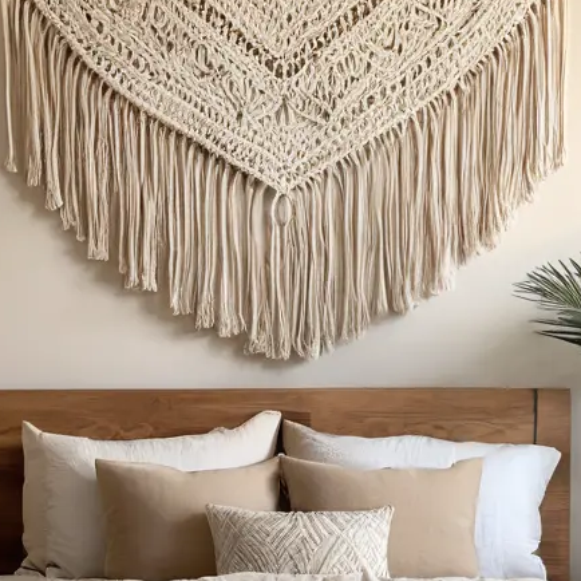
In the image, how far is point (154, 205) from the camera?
3678 mm

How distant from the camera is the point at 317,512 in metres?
3.14

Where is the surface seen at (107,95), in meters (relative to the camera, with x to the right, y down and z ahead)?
(-0.50, -0.53, 3.70)

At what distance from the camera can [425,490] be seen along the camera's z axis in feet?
10.5

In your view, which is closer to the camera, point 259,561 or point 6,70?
point 259,561

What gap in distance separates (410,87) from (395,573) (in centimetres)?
135

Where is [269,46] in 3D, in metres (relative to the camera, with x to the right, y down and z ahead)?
(-0.06, -0.66, 3.69)

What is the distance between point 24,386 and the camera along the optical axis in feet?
12.0

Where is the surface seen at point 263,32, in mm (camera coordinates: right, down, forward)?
(-75, -692, 3688)

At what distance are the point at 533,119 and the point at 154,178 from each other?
1.05m

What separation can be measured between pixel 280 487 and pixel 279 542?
38 centimetres

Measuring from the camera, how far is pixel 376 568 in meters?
3.03

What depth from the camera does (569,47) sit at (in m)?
3.73

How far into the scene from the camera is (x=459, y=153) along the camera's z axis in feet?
12.2

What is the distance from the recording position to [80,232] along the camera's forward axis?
3.68 m

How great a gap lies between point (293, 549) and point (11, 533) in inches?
38.4

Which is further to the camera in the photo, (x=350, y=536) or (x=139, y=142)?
(x=139, y=142)

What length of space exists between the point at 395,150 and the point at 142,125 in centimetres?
70

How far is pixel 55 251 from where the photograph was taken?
145 inches

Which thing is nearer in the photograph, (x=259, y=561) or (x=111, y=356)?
(x=259, y=561)

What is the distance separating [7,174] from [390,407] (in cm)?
123
